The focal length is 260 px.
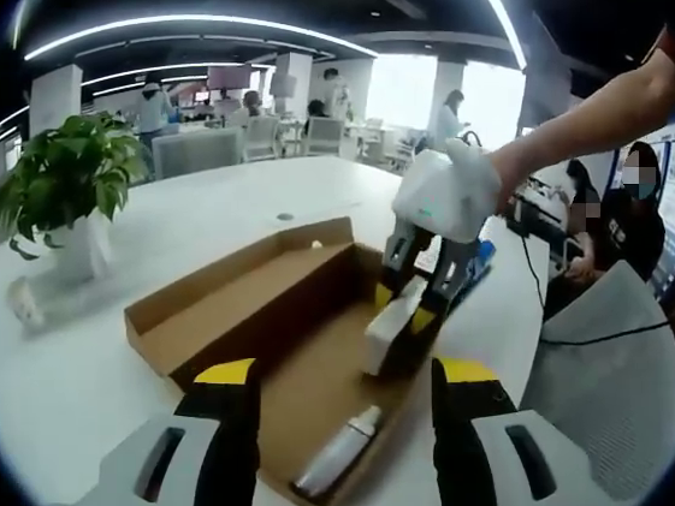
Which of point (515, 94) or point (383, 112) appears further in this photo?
point (383, 112)

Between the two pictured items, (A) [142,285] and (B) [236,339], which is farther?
(A) [142,285]

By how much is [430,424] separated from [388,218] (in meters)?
0.54

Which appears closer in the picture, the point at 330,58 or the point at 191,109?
the point at 191,109

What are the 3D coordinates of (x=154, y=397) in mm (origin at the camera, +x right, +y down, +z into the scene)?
(-206, 162, 197)

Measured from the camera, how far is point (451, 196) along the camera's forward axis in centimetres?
16.1

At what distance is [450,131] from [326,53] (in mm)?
4222

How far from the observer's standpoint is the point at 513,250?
1.996 ft

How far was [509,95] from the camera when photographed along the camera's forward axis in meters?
3.02

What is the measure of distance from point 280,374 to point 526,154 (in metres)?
0.35

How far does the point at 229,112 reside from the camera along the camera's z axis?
2.77 meters

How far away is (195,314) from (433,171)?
11.65 inches

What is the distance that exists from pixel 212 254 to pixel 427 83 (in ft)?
17.04

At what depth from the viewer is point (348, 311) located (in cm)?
36.0

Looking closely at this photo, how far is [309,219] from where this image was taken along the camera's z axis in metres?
0.61

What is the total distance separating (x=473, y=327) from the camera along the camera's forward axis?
0.35 m

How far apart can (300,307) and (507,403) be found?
9.99 inches

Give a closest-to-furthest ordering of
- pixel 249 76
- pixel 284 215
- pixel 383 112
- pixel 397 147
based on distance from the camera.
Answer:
pixel 284 215 → pixel 249 76 → pixel 397 147 → pixel 383 112

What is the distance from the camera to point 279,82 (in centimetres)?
312.2

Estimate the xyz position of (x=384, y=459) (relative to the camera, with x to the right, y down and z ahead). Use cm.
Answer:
(4.6, 20.3, 18.7)

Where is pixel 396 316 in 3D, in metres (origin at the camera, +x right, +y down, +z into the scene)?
(0.059, 0.064, 0.245)

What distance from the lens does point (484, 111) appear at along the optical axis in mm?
3426

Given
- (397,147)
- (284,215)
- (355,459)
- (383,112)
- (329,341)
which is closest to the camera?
(355,459)
